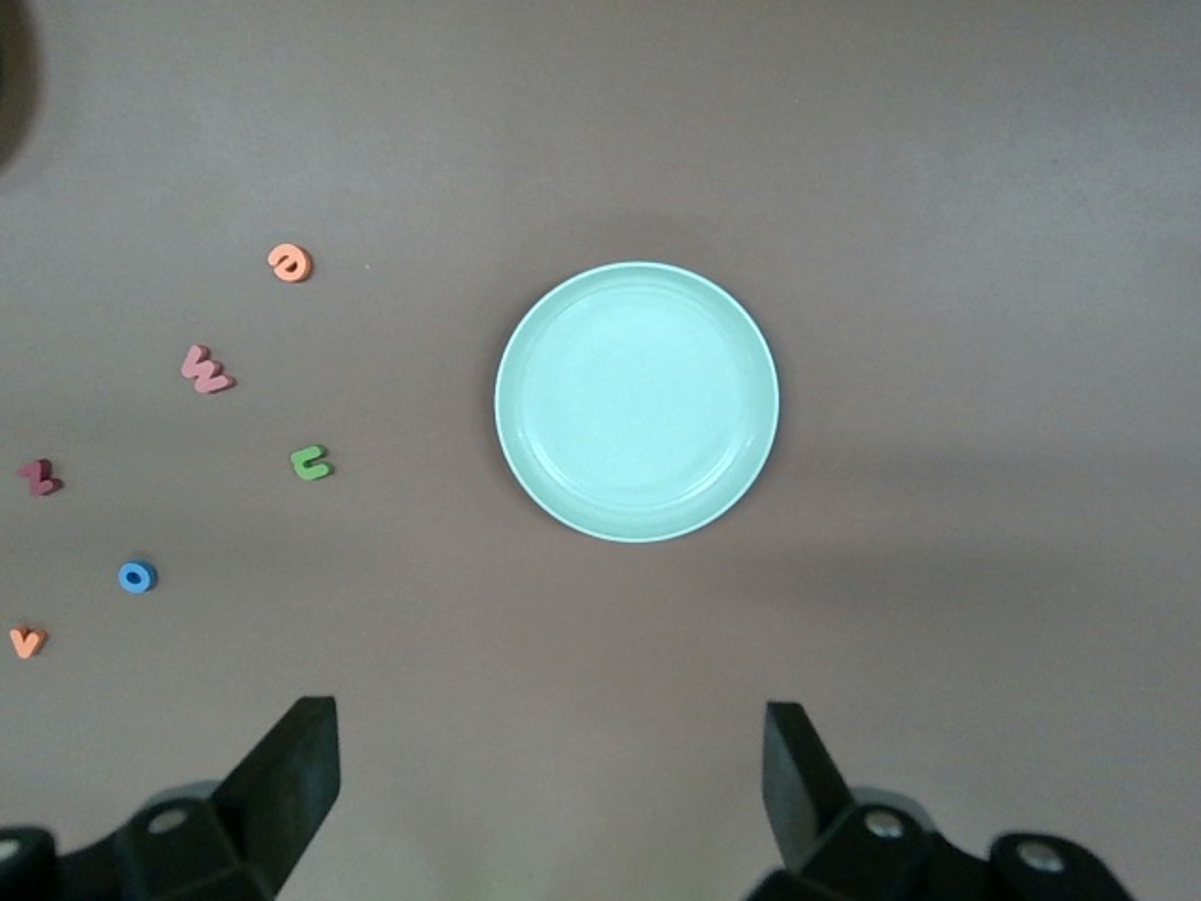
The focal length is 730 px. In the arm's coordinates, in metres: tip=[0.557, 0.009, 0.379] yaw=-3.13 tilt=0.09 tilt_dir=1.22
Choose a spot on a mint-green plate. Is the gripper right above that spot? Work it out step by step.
Mint-green plate: at (635, 380)
Spot straight below the gripper: (601, 431)
Gap right in the picture ~ 0.024 m
Gap up in the picture ~ 0.038 m
Picture right, in the arm's axes = (cos(yaw), sin(yaw)) = (cos(-3.13), sin(-3.13)) = (-1.000, -0.012)
Picture up, in the arm's axes = (-sin(yaw), cos(yaw)) = (0.012, -1.000)
Move = gap right * picture right + gap up * picture up = 0.024 * (-1.000, -0.012) + 0.038 * (0.012, -1.000) = (-0.024, -0.038) m
New position = tip + move = (0.557, 0.009) + (-0.024, -0.038) = (0.533, -0.029) m
Length of the move = sqrt((-0.024)**2 + (-0.038)**2) = 0.045 m
Lined up (within 0.02 m)? 0.045 >= 0.02, so no
